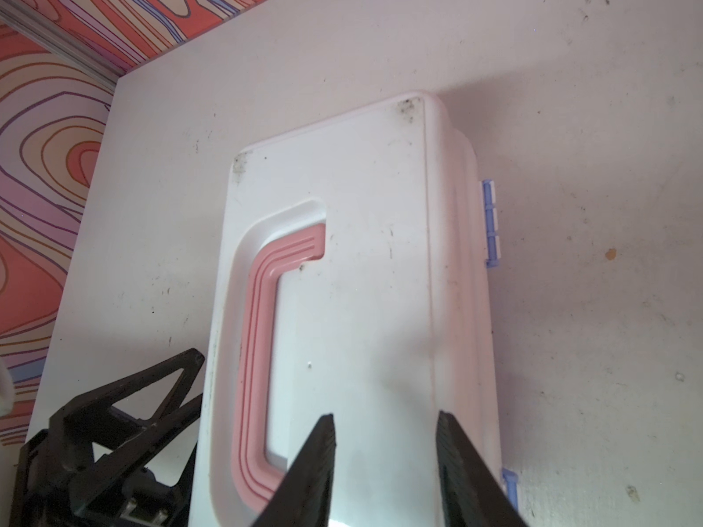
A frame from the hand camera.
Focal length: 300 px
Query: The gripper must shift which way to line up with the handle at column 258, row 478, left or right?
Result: Left, that's it.
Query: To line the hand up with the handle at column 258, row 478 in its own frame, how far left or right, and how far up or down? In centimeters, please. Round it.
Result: Shift 6 centimeters to the left and 6 centimeters down.
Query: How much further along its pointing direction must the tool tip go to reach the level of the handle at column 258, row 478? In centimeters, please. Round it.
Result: The handle at column 258, row 478 is 2 centimeters ahead.
